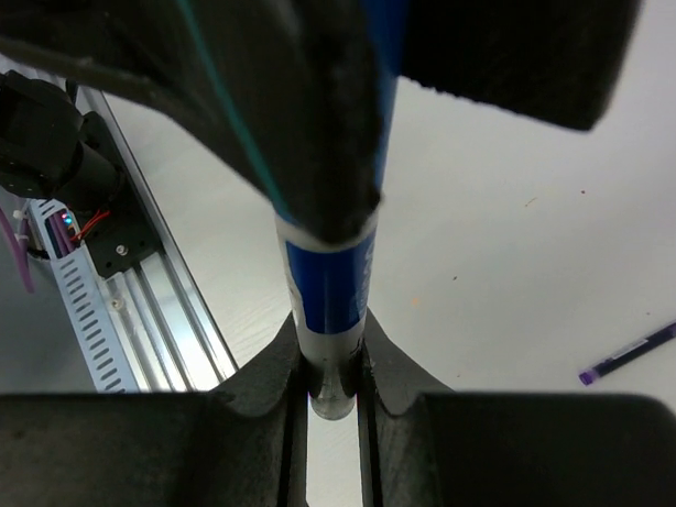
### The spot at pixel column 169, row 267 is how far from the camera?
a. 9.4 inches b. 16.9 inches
b

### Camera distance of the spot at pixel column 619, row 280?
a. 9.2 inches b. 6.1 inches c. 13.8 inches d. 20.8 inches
c

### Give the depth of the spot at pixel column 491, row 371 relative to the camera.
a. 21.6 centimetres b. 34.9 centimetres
b

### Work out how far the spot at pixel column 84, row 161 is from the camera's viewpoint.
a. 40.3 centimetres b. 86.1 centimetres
a

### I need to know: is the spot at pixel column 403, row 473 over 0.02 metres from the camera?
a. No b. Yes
b

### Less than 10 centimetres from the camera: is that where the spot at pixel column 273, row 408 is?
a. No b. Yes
b

